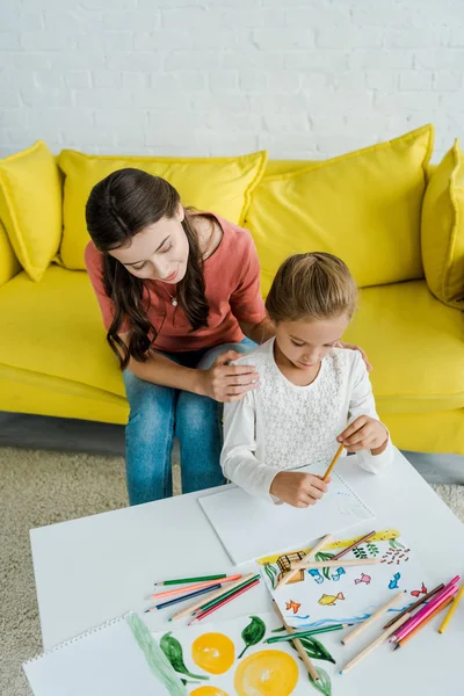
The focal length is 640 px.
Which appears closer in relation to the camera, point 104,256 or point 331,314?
point 331,314

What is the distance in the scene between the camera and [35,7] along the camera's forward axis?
82.9 inches

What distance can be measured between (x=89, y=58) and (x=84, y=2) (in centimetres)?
16

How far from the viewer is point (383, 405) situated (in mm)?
1506

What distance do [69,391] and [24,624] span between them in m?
0.56

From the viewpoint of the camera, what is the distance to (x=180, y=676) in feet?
2.49

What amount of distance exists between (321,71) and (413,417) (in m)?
1.15

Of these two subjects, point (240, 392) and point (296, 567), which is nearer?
point (296, 567)

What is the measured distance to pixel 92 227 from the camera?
3.48ft

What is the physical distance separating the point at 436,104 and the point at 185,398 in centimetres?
134

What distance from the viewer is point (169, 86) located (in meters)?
2.14

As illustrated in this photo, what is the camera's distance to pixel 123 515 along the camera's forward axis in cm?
100

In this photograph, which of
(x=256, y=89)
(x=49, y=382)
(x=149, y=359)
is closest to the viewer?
(x=149, y=359)

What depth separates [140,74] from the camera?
214 cm

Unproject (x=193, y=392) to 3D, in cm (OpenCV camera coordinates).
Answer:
(-8, 9, 130)

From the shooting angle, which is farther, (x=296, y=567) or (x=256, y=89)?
(x=256, y=89)

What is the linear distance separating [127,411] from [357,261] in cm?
76

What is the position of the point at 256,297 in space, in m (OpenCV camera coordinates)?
(0.05, -0.11, 1.39)

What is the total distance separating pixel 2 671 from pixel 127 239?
0.88 metres

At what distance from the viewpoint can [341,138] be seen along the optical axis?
2.12 m

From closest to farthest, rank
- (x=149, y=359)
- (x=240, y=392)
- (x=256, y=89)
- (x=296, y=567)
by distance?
(x=296, y=567) < (x=240, y=392) < (x=149, y=359) < (x=256, y=89)

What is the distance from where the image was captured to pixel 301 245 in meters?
1.83

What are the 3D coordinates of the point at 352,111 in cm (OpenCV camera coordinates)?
(39, -76, 207)
